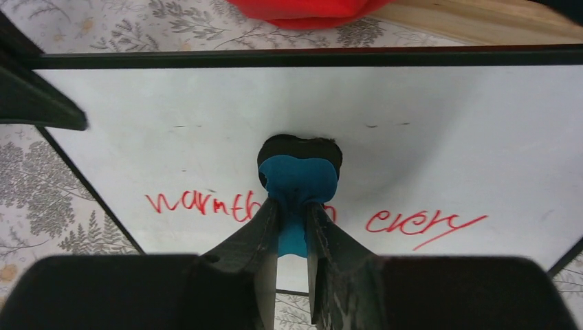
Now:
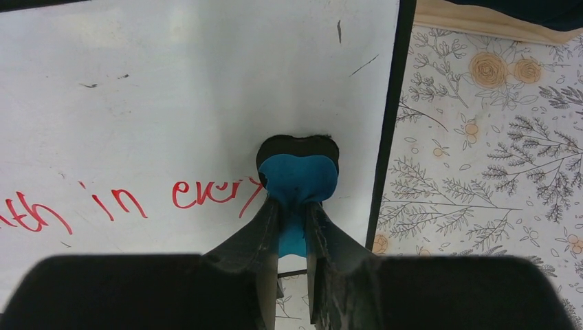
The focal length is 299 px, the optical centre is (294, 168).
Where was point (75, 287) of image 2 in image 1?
on the gripper
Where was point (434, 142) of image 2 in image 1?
out of view
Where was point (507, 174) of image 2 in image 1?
out of view
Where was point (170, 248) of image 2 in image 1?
hidden
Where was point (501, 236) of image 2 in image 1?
out of view
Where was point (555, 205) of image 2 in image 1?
out of view
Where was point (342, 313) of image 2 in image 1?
on the gripper
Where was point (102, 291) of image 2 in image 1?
on the gripper
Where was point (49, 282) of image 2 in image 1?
on the gripper
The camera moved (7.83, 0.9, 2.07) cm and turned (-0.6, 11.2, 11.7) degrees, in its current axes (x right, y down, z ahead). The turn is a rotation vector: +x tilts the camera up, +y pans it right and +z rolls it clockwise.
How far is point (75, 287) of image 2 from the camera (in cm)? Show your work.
In image 1: it moves with the camera, so can't triangulate
Depth ~ 3.2 cm
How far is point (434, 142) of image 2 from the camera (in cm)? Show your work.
In image 1: out of view, so can't triangulate
Depth ~ 28.4 cm
